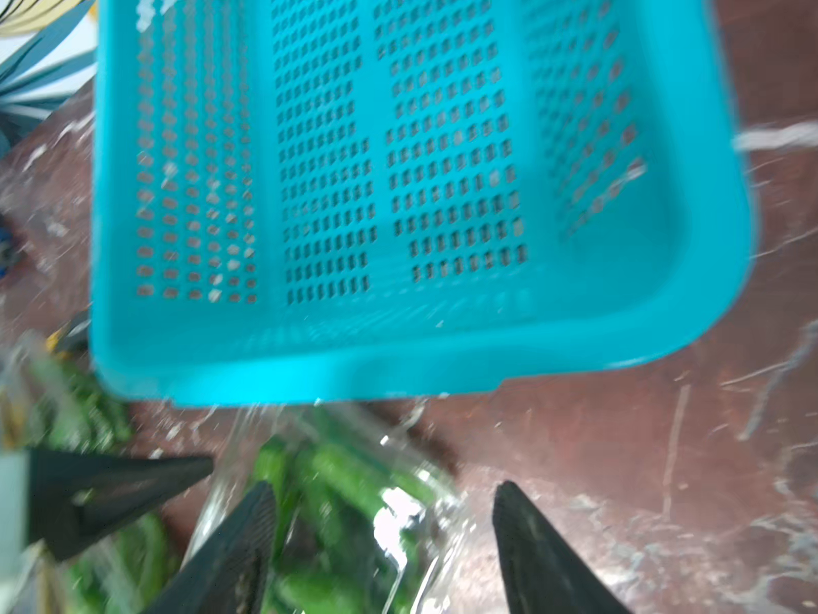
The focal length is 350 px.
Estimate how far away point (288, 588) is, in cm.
18.4
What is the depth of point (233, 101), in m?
0.258
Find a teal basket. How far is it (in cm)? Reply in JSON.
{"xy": [415, 197], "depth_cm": 22.5}
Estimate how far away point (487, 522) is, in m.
0.195
